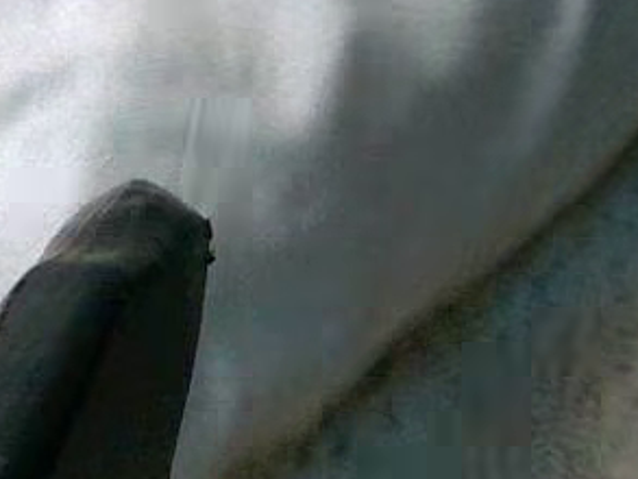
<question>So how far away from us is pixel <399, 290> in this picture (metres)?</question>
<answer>Approx. 0.255 m.</answer>
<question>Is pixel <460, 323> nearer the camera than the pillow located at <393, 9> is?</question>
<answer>Nope.</answer>
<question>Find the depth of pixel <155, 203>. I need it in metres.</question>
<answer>Approx. 0.096 m.</answer>
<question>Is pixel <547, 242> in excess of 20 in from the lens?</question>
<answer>Nope.</answer>
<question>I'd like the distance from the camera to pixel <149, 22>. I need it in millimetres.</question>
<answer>Approx. 241 mm.</answer>
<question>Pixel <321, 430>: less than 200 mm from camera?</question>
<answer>Nope.</answer>
